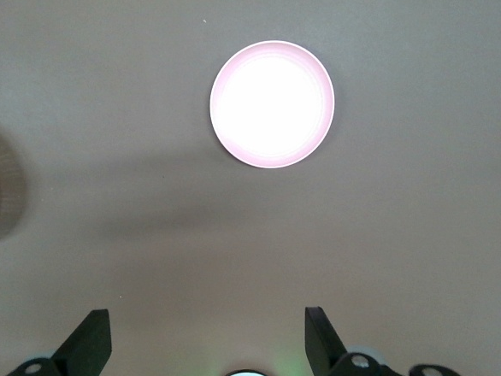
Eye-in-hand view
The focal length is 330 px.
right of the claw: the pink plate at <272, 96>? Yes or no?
yes
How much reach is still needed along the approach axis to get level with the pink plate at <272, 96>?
roughly 15.3 inches
